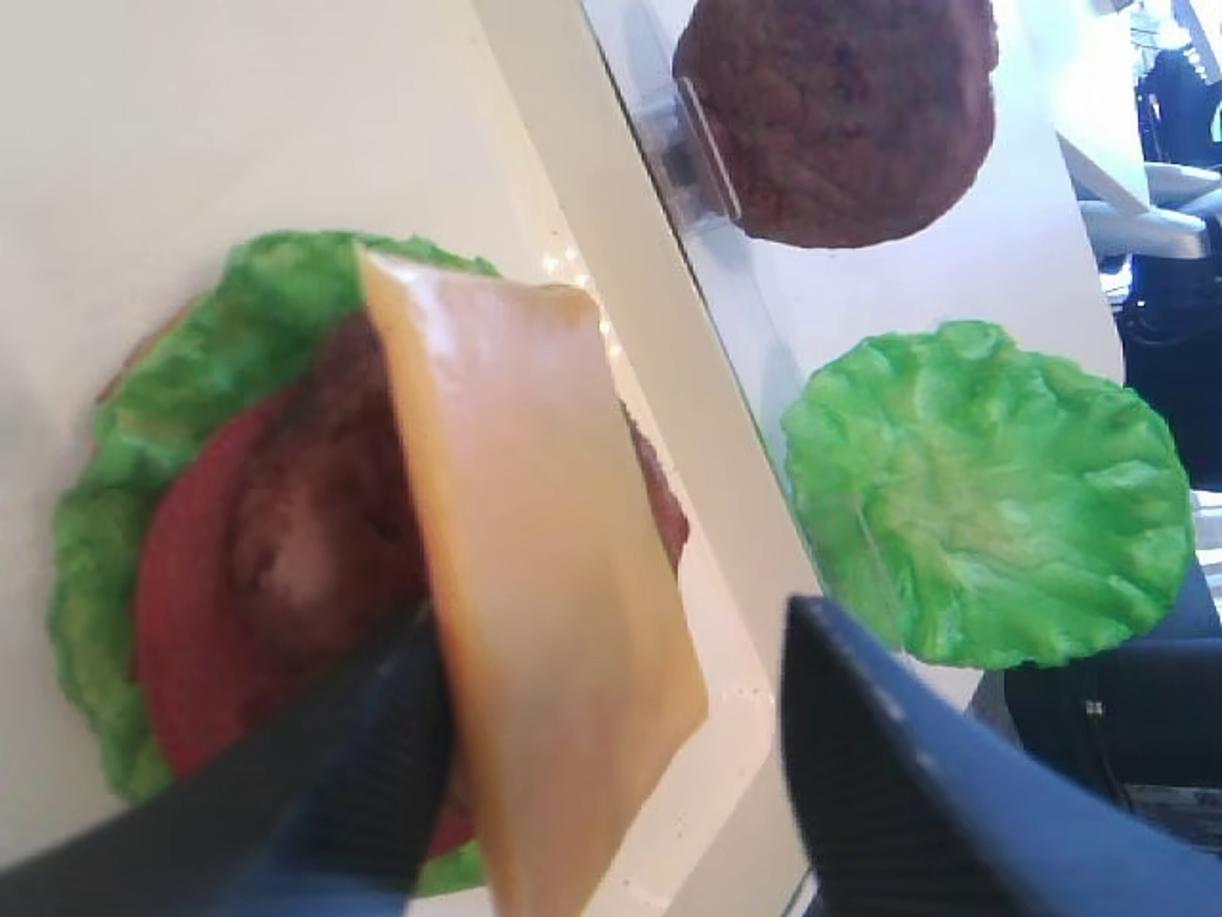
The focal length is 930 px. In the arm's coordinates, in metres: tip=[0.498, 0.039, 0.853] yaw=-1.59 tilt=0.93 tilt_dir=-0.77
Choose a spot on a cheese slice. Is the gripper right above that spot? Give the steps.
Cheese slice: pixel (535, 574)
Going straight down, the gripper lands at: (588, 632)
Gap right in the image ≈ -0.011 m
Gap up in the image ≈ 0.007 m
Image right, in the arm's axes = (cos(yaw), sin(yaw)) = (cos(-1.59), sin(-1.59)) = (-0.019, -1.000)
Image up, in the arm's axes = (-sin(yaw), cos(yaw)) = (1.000, -0.019)
Move = gap right * image right + gap up * image up = -0.011 * (-0.019, -1.000) + 0.007 * (1.000, -0.019) = (0.007, 0.011) m
New position = tip + move = (0.498, 0.039) + (0.007, 0.011) = (0.505, 0.050) m
Length of the move = sqrt(0.007^2 + 0.011^2) = 0.013 m
Lined up (within 0.02 m)? 0.013 < 0.02, so yes
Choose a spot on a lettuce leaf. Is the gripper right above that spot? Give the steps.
Lettuce leaf: pixel (984, 497)
Going straight down, the gripper lands at: (588, 632)
Gap right in the image ≈ 0.184 m
Gap up in the image ≈ 0.042 m
Image right, in the arm's axes = (cos(yaw), sin(yaw)) = (cos(-1.59), sin(-1.59)) = (-0.019, -1.000)
Image up, in the arm's axes = (-sin(yaw), cos(yaw)) = (1.000, -0.019)
Move = gap right * image right + gap up * image up = 0.184 * (-0.019, -1.000) + 0.042 * (1.000, -0.019) = (0.039, -0.185) m
New position = tip + move = (0.498, 0.039) + (0.039, -0.185) = (0.537, -0.146) m
Length of the move = sqrt(0.039^2 + (-0.185)^2) = 0.189 m
Lined up (within 0.02 m)? 0.189 >= 0.02, so no
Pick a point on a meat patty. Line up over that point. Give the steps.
Meat patty: pixel (839, 106)
Going straight down, the gripper lands at: (588, 632)
Gap right in the image ≈ 0.108 m
Gap up in the image ≈ 0.136 m
Image right, in the arm's axes = (cos(yaw), sin(yaw)) = (cos(-1.59), sin(-1.59)) = (-0.019, -1.000)
Image up, in the arm's axes = (-sin(yaw), cos(yaw)) = (1.000, -0.019)
Move = gap right * image right + gap up * image up = 0.108 * (-0.019, -1.000) + 0.136 * (1.000, -0.019) = (0.134, -0.111) m
New position = tip + move = (0.498, 0.039) + (0.134, -0.111) = (0.632, -0.072) m
Length of the move = sqrt(0.134^2 + (-0.111)^2) = 0.174 m
Lined up before the move (within 0.02 m)? 0.174 >= 0.02, so no
